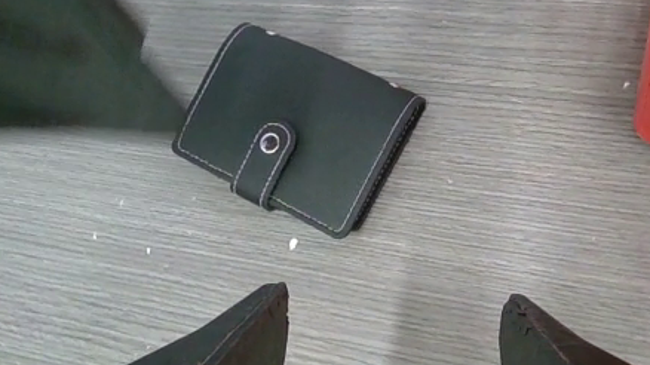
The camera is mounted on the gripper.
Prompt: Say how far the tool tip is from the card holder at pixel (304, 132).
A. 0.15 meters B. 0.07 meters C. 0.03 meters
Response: A. 0.15 meters

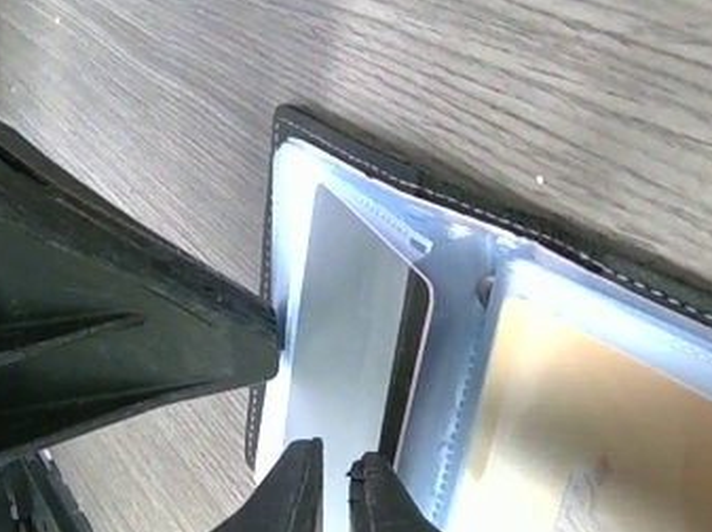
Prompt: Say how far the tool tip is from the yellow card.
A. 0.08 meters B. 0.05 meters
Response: B. 0.05 meters

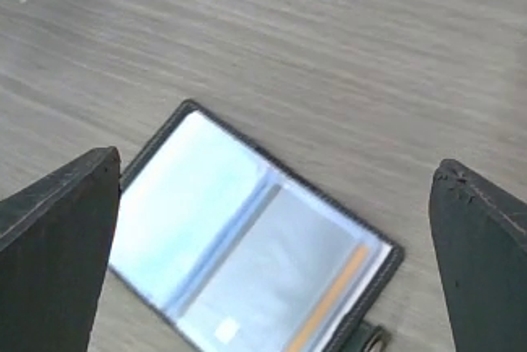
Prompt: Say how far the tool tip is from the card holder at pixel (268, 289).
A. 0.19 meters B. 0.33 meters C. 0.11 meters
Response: A. 0.19 meters

